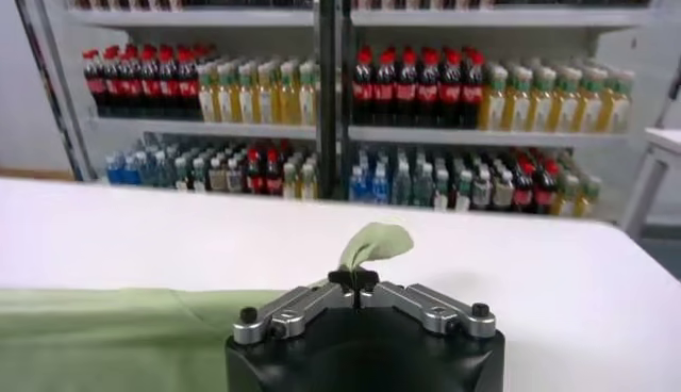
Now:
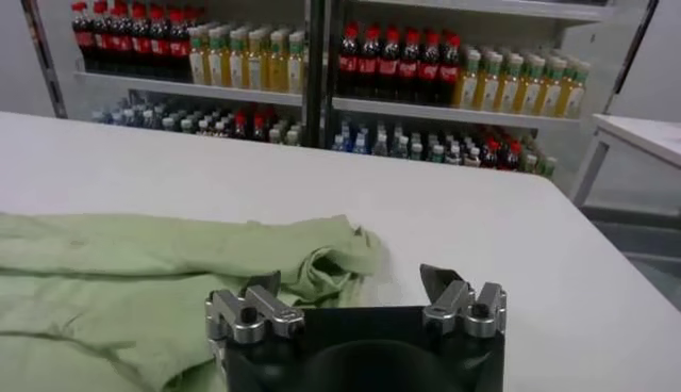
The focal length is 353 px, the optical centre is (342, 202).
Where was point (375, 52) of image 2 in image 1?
[391, 78]
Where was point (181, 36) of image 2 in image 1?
[190, 76]
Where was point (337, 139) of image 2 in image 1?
[355, 170]
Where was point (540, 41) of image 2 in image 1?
[571, 50]
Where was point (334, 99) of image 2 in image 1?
[350, 129]
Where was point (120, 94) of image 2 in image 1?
[134, 136]
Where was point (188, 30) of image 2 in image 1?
[197, 68]
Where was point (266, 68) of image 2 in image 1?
[277, 102]
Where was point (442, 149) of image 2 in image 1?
[470, 176]
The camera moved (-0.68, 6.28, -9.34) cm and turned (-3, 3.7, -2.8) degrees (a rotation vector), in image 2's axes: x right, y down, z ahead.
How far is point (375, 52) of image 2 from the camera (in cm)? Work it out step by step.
Match in image 1: (391, 78)
Lens distortion: small
Without the rotation = (391, 78) rotated by (3, -3.7, 2.8) degrees = (375, 60)
Parallax in y = 60 - 52 = 8 px, too small to triangulate
Estimated depth ≈ 122.5 cm
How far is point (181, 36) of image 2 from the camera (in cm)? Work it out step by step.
Match in image 1: (190, 76)
Lens distortion: small
Without the rotation = (190, 76) rotated by (3, -3.7, 2.8) degrees = (166, 42)
Parallax in x = 166 - 181 = -15 px
Pixels from centre = 166 - 342 = -176 px
Depth = (focal length · move right - pixels from centre · move ahead) / parallax = (353 · (-0.68) - (-176) · (-9.34)) / (-15) = (-240.04 - 1643.84) / (-15) = -1883.88 / (-15) = 125.6 cm
